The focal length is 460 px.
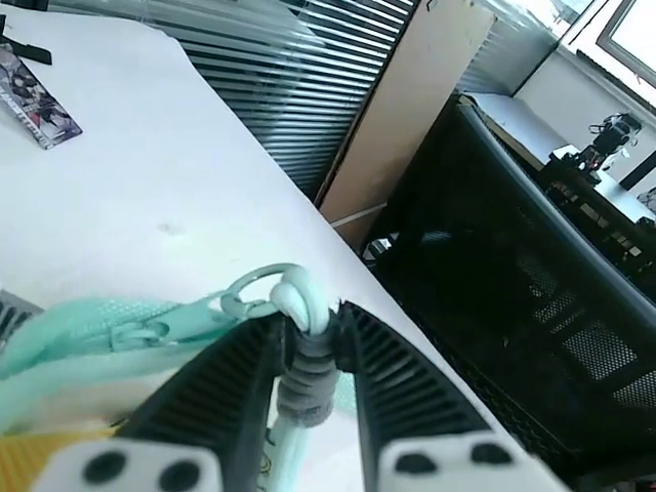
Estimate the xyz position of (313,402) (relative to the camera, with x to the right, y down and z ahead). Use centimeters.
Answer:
(-0.8, 4.8, 14.1)

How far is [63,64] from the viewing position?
1.760 ft

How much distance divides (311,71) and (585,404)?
848 millimetres

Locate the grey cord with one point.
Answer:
(304, 383)

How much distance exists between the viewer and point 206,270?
44.0cm

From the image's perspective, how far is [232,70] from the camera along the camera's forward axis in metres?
0.909

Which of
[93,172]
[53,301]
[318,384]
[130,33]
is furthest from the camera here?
[130,33]

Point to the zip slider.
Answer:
[154,329]

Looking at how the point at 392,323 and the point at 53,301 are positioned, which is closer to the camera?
the point at 53,301

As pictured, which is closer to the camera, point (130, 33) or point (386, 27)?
point (130, 33)

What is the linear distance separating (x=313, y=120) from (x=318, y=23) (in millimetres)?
260

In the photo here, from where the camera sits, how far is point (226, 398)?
95 millimetres

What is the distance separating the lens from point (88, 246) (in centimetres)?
39.1

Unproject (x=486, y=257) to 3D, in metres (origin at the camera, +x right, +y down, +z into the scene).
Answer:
(0.193, 0.015, 0.602)

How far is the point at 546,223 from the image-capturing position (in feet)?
1.596

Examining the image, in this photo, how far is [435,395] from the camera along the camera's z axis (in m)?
0.097

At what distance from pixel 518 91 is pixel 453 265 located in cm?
147.5

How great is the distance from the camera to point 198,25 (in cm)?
79.4

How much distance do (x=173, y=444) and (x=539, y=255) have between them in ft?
1.674
